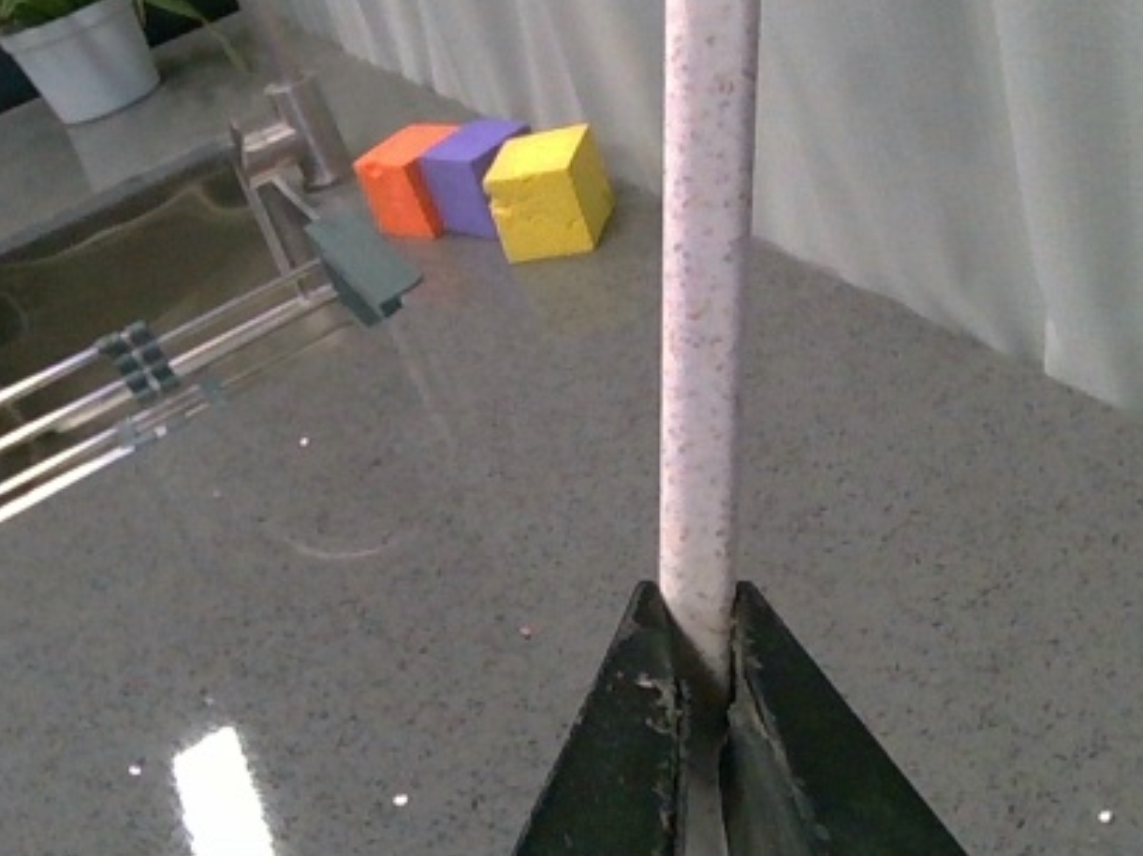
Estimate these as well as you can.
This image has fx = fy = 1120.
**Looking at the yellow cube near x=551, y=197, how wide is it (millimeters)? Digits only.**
75

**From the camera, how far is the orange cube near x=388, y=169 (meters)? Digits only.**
0.755

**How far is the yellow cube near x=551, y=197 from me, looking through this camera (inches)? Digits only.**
26.6

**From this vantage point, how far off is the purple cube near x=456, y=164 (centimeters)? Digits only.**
71.7

